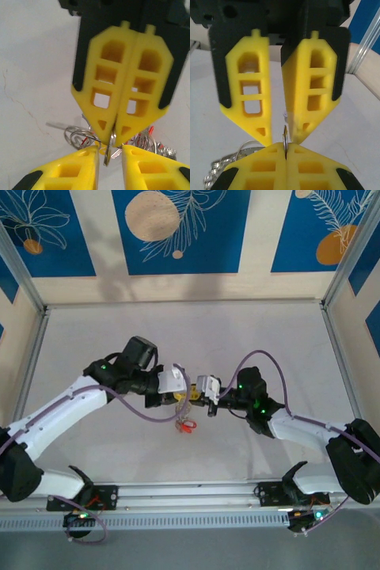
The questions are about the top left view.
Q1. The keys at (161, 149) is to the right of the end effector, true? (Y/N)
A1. Y

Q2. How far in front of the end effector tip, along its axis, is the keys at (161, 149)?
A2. About 4.9in along the axis.

